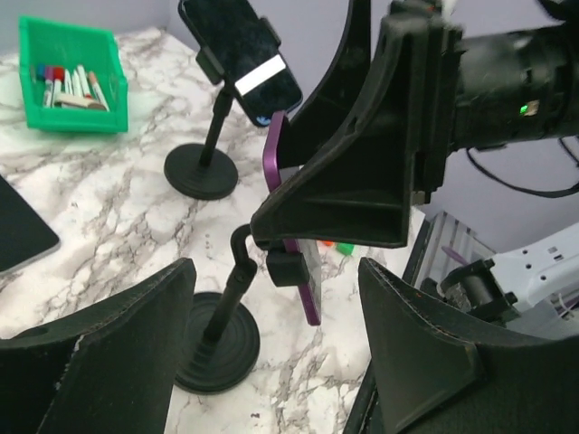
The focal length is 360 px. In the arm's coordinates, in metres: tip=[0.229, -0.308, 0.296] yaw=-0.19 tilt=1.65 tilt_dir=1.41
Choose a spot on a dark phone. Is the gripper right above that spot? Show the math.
Dark phone: pixel (27, 239)
Going straight down, the gripper lands at: (178, 432)
Gap right in the picture ≈ -0.201 m
Gap up in the picture ≈ 0.161 m
Picture right, in the arm's axes = (cos(yaw), sin(yaw)) = (cos(-0.19), sin(-0.19)) = (0.982, -0.189)
Picture up, in the arm's axes = (-sin(yaw), cos(yaw)) = (0.189, 0.982)
Move = gap right · picture right + gap up · picture up = -0.201 · (0.982, -0.189) + 0.161 · (0.189, 0.982) = (-0.167, 0.196) m
New position = tip + move = (0.229, -0.308) + (-0.167, 0.196) = (0.062, -0.112) m
Distance to move = √((-0.167)² + 0.196²) = 0.257 m
Lined up (within 0.02 m)? 0.257 ≥ 0.02, so no
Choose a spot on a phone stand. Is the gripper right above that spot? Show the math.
Phone stand: pixel (200, 171)
Going straight down, the gripper lands at: (178, 432)
Gap right in the picture ≈ -0.047 m, ignoring height (the point only appears right of the landing spot because of the viewpoint)
Gap up in the picture ≈ 0.336 m
Picture right, in the arm's axes = (cos(yaw), sin(yaw)) = (cos(-0.19), sin(-0.19)) = (0.982, -0.189)
Picture up, in the arm's axes = (-sin(yaw), cos(yaw)) = (0.189, 0.982)
Move = gap right · picture right + gap up · picture up = -0.047 · (0.982, -0.189) + 0.336 · (0.189, 0.982) = (0.017, 0.339) m
New position = tip + move = (0.229, -0.308) + (0.017, 0.339) = (0.246, 0.031) m
Distance to move = √(0.017² + 0.339²) = 0.339 m
Lined up (within 0.02 m)? 0.339 ≥ 0.02, so no
